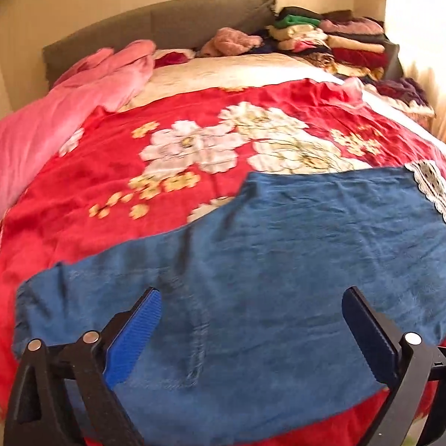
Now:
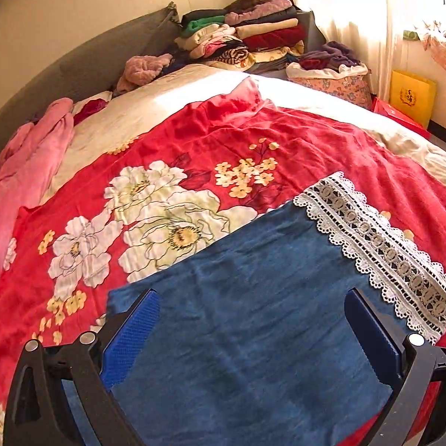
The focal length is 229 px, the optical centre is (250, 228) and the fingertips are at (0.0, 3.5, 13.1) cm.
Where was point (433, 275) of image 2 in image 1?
out of view
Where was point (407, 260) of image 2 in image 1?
out of view
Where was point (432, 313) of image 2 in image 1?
out of view
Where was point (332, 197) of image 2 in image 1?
[428, 173]
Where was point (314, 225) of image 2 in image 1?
[417, 185]
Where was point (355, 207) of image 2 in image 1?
[441, 184]
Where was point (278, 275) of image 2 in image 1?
[398, 203]
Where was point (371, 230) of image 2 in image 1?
out of view
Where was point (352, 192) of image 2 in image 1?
[439, 176]
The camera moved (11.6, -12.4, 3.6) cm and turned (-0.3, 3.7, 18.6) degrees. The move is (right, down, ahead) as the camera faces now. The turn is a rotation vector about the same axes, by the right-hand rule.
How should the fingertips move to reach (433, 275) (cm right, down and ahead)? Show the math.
In image 1: out of view, so can't triangulate
Depth by eye ≈ 15.7 cm
Right of the camera ≈ 16.8 cm
Down from the camera ≈ 4.3 cm
Offset = (right, down, depth) - fingertips = (16.8, 4.3, 15.7) - (0.0, 3.5, 13.1) = (16.8, 0.8, 2.6) cm
Would closing now pinch that exact spot? no
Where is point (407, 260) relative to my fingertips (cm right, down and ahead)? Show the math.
In image 1: out of view, so can't triangulate
Depth by eye ≈ 17.7 cm
Right of the camera ≈ 14.8 cm
Down from the camera ≈ 3.0 cm
Offset = (right, down, depth) - fingertips = (14.8, 3.0, 17.7) - (0.0, 3.5, 13.1) = (14.8, -0.5, 4.6) cm
Would closing now pinch that exact spot? no
